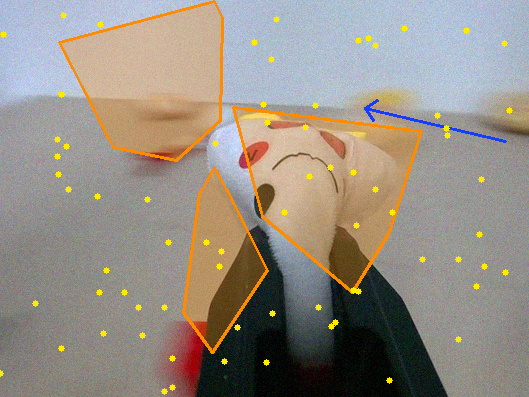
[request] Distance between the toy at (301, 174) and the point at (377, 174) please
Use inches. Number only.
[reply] 1.5
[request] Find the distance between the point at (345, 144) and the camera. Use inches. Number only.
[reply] 4.2
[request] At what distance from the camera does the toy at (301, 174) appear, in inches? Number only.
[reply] 3.1
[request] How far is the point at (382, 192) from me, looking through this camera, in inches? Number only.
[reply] 4.3
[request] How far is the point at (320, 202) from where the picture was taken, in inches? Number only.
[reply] 3.0
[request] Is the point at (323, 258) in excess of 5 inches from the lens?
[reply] no
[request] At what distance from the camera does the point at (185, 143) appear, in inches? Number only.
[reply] 18.2
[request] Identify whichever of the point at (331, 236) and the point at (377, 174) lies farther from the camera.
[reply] point at (377, 174)
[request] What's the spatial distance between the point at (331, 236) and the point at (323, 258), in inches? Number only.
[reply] 0.3
